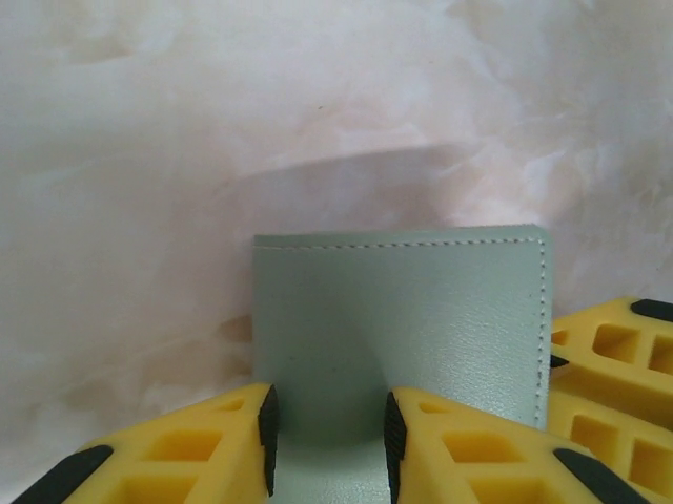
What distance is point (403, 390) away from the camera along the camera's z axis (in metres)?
0.09

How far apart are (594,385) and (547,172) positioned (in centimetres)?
7.2

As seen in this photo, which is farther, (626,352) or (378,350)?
(626,352)

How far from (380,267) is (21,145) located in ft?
0.25

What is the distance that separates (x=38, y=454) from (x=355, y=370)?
0.07 metres

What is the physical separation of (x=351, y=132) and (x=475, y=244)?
0.147ft

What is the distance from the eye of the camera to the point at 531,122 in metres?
0.14

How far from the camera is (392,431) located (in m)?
0.08

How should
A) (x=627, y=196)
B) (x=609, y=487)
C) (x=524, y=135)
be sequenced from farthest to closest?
1. (x=627, y=196)
2. (x=524, y=135)
3. (x=609, y=487)

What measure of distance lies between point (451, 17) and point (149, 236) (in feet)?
0.34

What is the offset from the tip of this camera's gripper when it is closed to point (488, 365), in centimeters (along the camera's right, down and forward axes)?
(3.6, -0.8, 0.2)

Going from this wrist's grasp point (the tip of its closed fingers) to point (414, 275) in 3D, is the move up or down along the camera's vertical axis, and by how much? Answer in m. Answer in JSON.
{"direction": "up", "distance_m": 0.030}

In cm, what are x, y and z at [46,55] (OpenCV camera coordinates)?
(-5.7, -4.0, 8.2)

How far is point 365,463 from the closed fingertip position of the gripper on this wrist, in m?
0.01

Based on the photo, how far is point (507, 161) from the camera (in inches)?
5.31

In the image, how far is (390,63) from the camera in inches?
4.47

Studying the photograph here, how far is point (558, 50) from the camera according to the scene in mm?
138

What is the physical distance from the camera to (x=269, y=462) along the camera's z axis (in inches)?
3.33

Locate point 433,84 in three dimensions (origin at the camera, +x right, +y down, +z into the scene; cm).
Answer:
(3.0, -5.0, 12.0)

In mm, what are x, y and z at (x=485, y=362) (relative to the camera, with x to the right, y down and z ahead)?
(36, 25, 96)

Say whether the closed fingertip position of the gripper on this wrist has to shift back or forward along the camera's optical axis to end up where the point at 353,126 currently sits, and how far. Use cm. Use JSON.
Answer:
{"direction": "forward", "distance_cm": 1.8}

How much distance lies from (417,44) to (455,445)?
0.338ft

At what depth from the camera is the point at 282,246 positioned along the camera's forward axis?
92 mm

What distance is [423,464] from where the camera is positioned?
2.47 inches

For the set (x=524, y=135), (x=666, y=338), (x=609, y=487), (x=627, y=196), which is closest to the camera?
(x=609, y=487)

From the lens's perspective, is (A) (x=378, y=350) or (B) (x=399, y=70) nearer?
(A) (x=378, y=350)

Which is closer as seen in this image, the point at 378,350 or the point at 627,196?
the point at 378,350
